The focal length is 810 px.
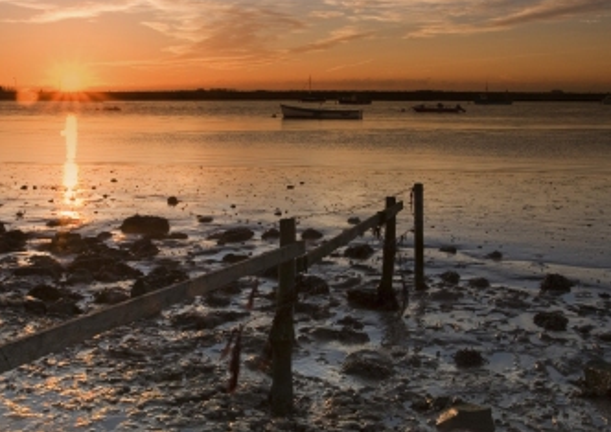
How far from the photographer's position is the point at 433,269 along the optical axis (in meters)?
17.0

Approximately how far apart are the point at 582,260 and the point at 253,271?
12.9 metres

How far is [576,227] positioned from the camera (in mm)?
23720

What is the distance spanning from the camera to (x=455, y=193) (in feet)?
108

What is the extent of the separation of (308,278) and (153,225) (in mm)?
7729

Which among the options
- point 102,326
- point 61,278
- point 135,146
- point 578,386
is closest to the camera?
point 102,326

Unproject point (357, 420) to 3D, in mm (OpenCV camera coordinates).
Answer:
(524, 2067, 8173)

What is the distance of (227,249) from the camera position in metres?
18.5

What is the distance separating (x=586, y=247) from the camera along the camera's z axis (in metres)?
20.4

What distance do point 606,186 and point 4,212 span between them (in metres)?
24.5

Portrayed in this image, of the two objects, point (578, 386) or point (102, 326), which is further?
point (578, 386)

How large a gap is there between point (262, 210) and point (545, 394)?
1828 cm

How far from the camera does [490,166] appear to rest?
152 feet

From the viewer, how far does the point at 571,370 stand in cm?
1012

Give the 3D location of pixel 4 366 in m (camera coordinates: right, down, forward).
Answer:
(-1.64, 0.82, 4.23)

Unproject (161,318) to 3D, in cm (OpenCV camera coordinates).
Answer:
(-216, 154, 1184)

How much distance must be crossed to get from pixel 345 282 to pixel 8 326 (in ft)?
20.7

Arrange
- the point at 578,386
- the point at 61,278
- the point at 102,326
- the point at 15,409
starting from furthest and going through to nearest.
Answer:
the point at 61,278, the point at 578,386, the point at 15,409, the point at 102,326

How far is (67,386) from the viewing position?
28.4ft

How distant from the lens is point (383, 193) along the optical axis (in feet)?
110

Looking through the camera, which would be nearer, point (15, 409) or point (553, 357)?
point (15, 409)

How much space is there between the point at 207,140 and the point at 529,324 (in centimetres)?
6249

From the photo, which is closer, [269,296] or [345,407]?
[345,407]
